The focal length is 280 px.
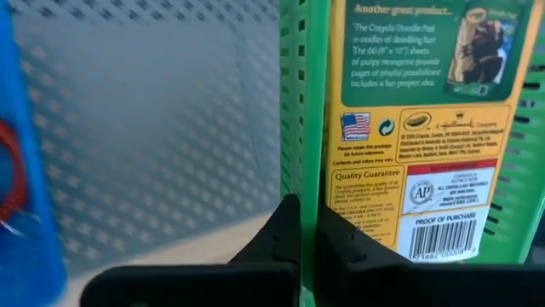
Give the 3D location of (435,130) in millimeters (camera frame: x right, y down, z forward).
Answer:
(66, -11, 113)

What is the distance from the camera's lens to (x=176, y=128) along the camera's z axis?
198 mm

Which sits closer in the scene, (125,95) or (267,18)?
(125,95)

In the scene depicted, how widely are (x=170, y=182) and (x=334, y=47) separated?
0.487ft

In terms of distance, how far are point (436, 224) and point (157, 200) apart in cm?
17.0

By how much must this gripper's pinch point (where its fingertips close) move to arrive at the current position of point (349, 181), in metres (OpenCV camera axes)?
(0.020, -0.009, 0.003)

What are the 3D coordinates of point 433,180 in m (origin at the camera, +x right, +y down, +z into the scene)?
(0.068, 0.010, 0.118)

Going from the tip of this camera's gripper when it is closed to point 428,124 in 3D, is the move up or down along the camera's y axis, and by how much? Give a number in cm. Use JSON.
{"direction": "up", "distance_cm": 3.2}

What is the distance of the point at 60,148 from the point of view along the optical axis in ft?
0.54

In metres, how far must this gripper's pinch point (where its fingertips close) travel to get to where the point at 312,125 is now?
0.04

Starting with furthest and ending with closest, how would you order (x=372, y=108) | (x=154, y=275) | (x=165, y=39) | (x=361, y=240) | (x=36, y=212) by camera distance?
(x=165, y=39) > (x=36, y=212) > (x=372, y=108) > (x=361, y=240) > (x=154, y=275)

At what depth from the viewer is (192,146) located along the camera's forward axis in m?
0.20

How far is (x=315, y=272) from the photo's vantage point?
8.1cm

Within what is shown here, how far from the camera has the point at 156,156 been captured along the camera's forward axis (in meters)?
0.19

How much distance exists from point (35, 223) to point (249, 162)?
5.55 inches

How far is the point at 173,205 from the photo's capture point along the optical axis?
198mm

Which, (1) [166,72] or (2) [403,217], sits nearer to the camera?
(2) [403,217]

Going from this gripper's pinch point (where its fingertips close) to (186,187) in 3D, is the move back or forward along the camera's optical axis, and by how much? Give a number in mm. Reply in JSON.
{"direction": "forward", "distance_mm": 92}

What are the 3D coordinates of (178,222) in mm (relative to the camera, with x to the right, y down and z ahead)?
(-70, 48, 199)

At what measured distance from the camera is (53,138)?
164 millimetres

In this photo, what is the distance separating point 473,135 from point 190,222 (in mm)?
180

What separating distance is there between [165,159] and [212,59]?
0.275ft

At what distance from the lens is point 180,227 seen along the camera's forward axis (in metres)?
0.20

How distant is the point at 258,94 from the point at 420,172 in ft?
0.48

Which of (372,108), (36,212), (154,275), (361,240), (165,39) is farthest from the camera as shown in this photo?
(165,39)

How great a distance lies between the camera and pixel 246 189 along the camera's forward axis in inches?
8.82

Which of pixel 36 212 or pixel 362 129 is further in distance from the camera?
pixel 36 212
